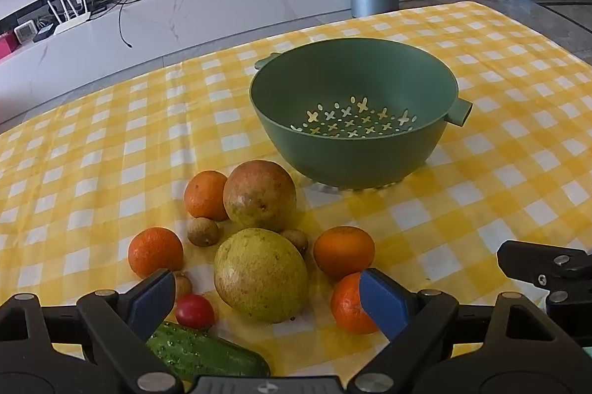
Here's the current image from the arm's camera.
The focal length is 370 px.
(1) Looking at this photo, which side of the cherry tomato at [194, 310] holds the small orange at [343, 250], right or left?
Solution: Right.
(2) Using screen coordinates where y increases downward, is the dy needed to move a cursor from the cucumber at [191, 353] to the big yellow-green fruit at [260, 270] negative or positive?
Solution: Negative.
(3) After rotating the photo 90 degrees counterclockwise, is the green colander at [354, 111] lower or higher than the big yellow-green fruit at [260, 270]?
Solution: Higher.
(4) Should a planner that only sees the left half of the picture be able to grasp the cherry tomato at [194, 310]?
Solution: Yes.
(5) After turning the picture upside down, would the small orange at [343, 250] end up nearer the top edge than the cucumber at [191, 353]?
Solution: No.
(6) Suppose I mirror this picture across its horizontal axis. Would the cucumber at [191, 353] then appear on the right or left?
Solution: Left.
